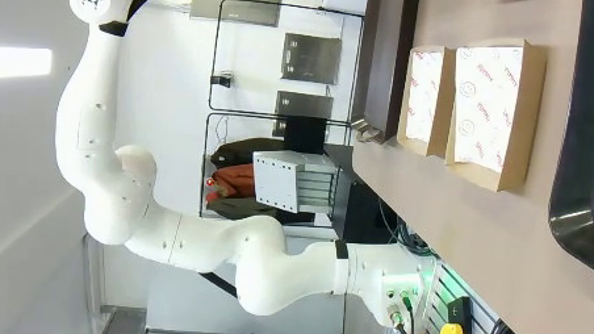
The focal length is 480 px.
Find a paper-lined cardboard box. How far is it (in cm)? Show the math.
Position in the image: (429, 88)
Endpoints: (420, 154), (436, 46)
Span in the image = √((436 - 420)² + (154 - 46)²) = 109 px
Physical span ≈ 15.0 cm
Distance = focal length × physical span / span in the image = 480 × 15.0 / 109 = 66.1 cm
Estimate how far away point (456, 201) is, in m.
0.572
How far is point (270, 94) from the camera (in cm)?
410.7
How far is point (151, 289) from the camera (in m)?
4.448
